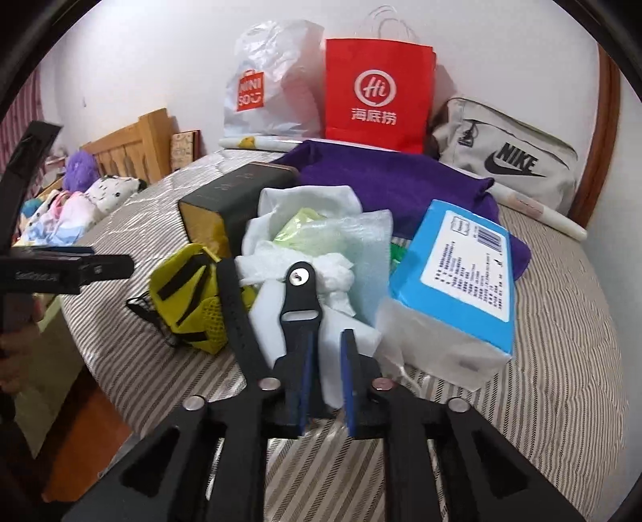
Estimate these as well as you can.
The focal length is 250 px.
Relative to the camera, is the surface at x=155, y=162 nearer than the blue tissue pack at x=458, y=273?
No.
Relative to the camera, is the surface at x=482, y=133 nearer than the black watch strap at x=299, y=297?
No.
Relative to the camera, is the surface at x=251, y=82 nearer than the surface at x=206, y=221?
No.
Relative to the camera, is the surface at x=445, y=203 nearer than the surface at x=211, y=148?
Yes.
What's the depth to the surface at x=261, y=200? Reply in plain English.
I'd estimate 212 millimeters.
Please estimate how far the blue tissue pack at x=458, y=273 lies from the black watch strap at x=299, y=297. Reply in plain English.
Roughly 103 millimeters in a straight line.
